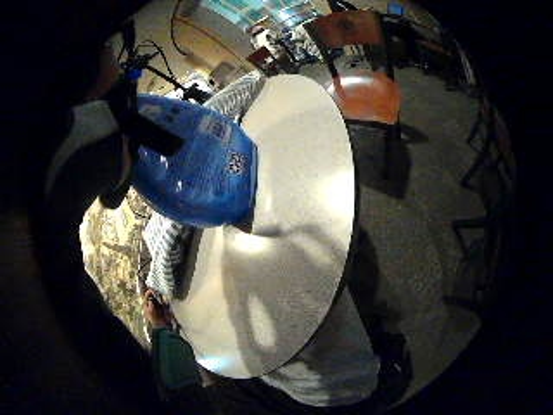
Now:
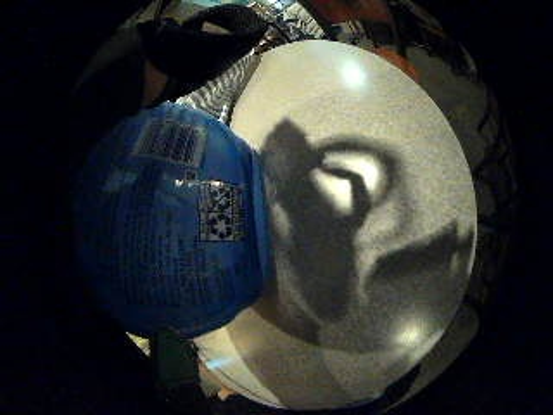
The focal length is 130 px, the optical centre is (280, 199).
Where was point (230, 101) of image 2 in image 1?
[240, 113]
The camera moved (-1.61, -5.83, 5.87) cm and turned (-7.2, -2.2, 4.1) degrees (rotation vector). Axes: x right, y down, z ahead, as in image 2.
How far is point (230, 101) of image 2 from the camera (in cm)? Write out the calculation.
Match in image 1: (240, 113)
Lens distortion: too large to triangulate
Depth by eye ≈ 14.5 cm
